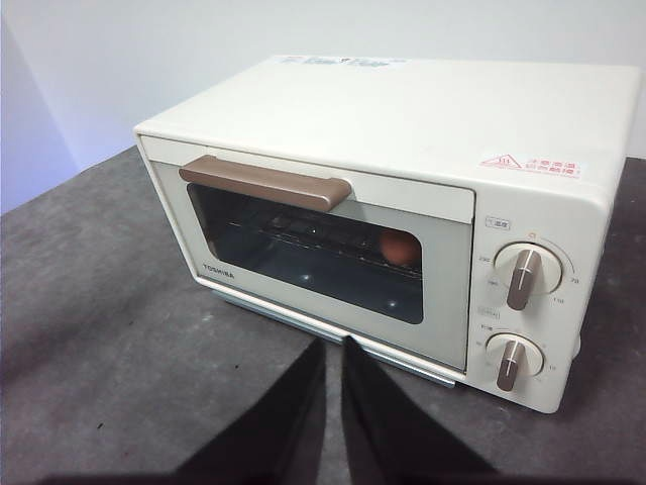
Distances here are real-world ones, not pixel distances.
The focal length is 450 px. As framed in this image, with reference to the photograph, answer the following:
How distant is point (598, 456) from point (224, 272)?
346 millimetres

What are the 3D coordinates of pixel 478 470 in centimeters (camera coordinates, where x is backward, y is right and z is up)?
(-6.7, 2.2, -3.3)

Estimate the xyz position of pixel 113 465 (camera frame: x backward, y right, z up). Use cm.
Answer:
(-36.1, -17.2, -17.7)

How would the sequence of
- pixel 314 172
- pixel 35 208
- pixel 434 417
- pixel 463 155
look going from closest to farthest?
1. pixel 463 155
2. pixel 314 172
3. pixel 434 417
4. pixel 35 208

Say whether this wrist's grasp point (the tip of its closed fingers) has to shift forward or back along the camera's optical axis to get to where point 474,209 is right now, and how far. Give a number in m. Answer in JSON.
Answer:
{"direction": "forward", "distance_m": 0.136}

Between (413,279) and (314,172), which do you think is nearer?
(314,172)

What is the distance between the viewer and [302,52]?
2.423 feet

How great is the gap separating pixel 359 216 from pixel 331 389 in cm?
16.5

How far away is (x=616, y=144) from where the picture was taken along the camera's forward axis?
0.260 m

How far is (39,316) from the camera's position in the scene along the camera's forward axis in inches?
20.37

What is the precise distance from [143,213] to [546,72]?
21.89 inches

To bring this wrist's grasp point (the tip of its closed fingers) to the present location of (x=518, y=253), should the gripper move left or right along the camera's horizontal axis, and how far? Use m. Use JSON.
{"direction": "right", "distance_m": 0.104}

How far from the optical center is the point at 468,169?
0.258 meters

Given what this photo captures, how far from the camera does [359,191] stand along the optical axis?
0.295m

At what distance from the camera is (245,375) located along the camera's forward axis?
41.7cm

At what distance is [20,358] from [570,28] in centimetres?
73.7

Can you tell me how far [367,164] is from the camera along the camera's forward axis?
0.282m

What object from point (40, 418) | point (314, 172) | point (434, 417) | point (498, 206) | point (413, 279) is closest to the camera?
point (498, 206)

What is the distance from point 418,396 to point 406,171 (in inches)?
8.00

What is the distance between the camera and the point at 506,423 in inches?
13.77

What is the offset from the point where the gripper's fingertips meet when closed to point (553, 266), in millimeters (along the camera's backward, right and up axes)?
(-126, 120, 16)

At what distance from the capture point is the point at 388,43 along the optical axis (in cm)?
67.7

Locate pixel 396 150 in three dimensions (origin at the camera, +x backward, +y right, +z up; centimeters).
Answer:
(-29.0, 4.2, 5.8)

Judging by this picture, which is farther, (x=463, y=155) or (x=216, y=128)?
(x=216, y=128)

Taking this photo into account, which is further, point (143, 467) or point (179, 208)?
point (179, 208)

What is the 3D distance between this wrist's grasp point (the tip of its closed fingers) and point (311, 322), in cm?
30.2

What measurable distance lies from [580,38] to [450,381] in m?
0.477
